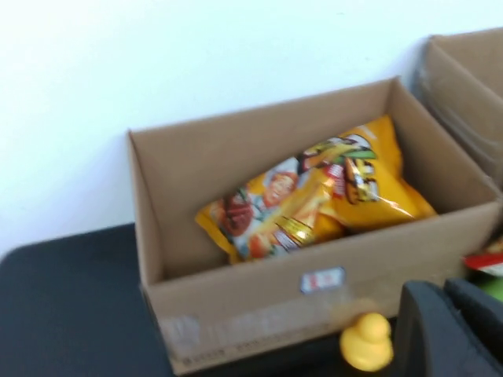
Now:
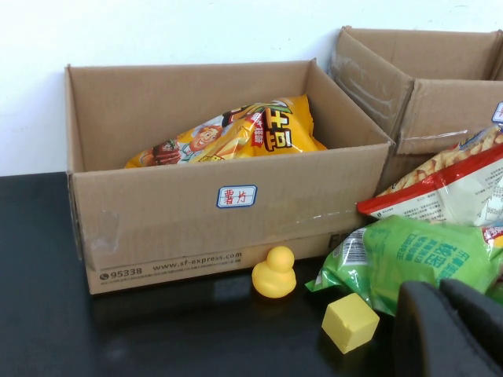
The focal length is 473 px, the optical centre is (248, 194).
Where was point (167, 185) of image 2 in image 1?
[244, 284]
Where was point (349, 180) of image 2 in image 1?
[451, 245]
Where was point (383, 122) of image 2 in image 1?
[490, 165]
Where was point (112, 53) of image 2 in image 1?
[173, 106]
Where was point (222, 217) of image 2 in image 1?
[307, 299]
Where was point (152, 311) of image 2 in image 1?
out of view
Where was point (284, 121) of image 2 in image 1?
[368, 169]
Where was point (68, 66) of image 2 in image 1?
[129, 131]
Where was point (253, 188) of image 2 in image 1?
[339, 269]
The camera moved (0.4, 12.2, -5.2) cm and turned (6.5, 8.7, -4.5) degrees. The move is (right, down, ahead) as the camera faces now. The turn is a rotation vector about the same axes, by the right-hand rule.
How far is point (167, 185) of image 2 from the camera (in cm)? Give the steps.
Match in image 1: (244, 284)
Lens distortion: small
Without the rotation = (244, 284) rotated by (-6.5, -8.7, 4.5) degrees = (161, 339)
Disparity in y = 339 - 185 = 154 px
Pixels from centre = 339 - 194 = 145 px
Depth = (focal length * move down - pixels from centre * move ahead) / disparity = (473 * 12.2 - 145 * (-5.2)) / 154 = (5770.6 - (-754)) / 154 = 6524.6 / 154 = 42.4 cm
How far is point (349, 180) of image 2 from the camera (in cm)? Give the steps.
Match in image 1: (451, 245)
Lens distortion: small
Without the rotation = (451, 245) rotated by (-6.5, -8.7, 4.5) degrees = (367, 309)
Disparity in y = 309 - 180 = 129 px
Pixels from centre = 309 - 194 = 115 px
Depth = (focal length * move down - pixels from centre * move ahead) / disparity = (473 * 12.2 - 115 * (-5.2)) / 129 = (5770.6 - (-598)) / 129 = 6368.6 / 129 = 49.4 cm
